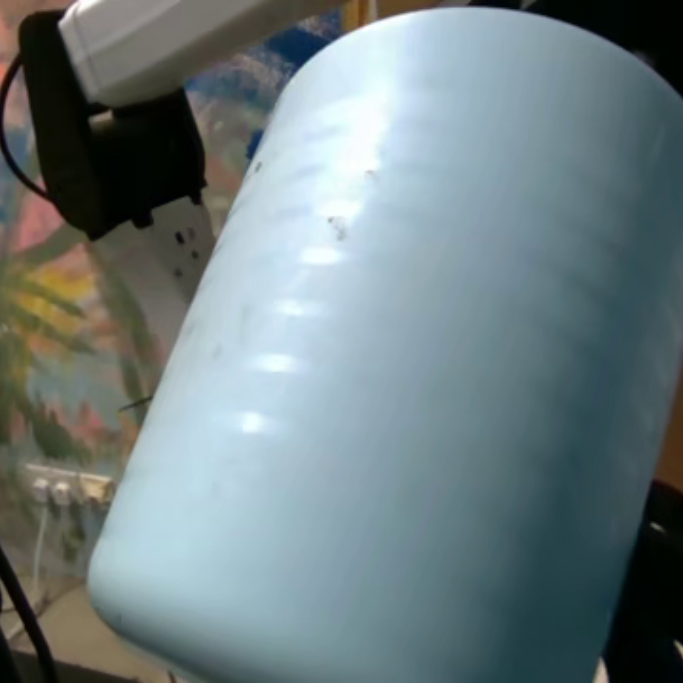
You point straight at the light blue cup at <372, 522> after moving 0.010 meters to the right and 0.032 meters up.
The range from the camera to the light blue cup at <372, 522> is 0.057 meters.
